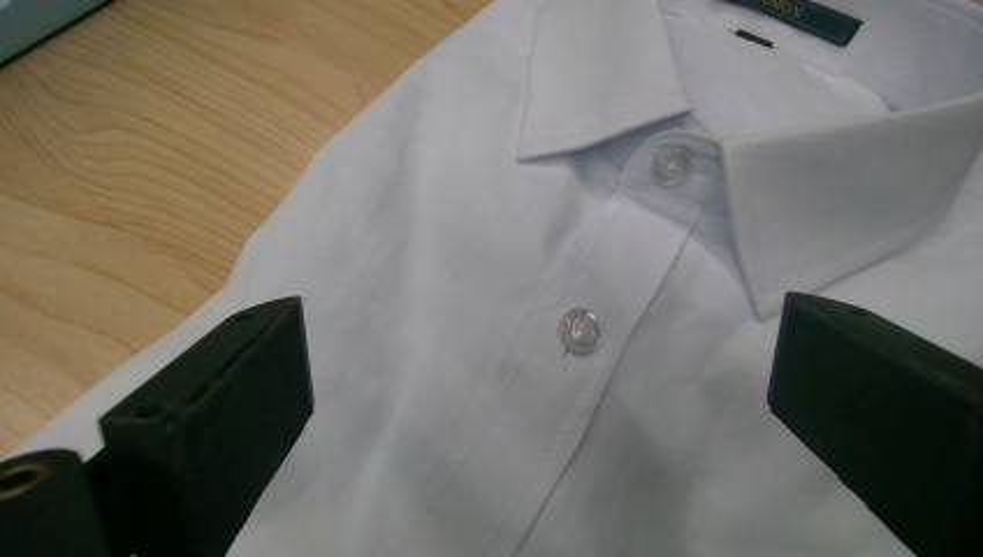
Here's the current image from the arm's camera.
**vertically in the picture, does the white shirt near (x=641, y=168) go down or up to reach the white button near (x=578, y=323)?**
Down.

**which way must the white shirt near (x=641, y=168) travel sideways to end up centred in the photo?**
Left.

